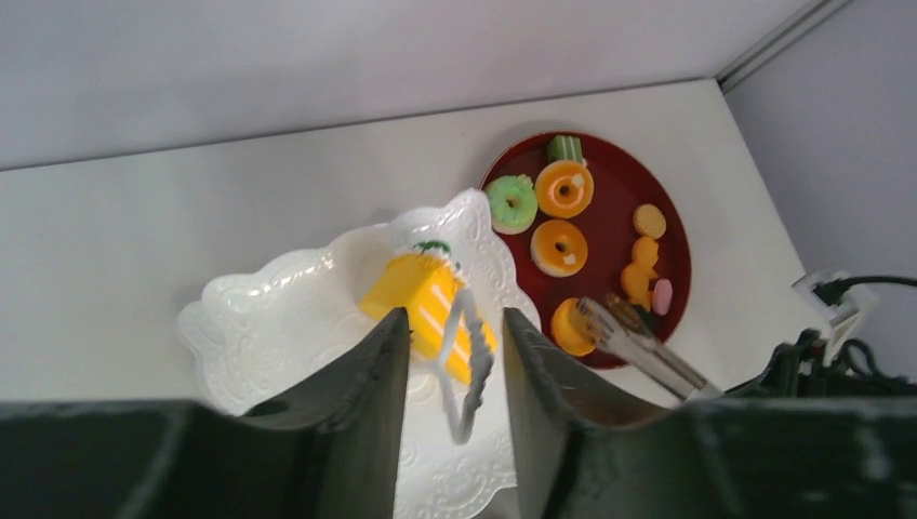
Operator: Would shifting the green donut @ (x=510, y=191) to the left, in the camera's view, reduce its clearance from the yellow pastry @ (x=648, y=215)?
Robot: no
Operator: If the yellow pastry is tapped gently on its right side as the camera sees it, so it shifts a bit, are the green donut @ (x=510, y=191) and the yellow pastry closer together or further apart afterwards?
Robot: closer together
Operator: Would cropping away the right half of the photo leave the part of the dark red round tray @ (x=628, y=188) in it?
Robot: no
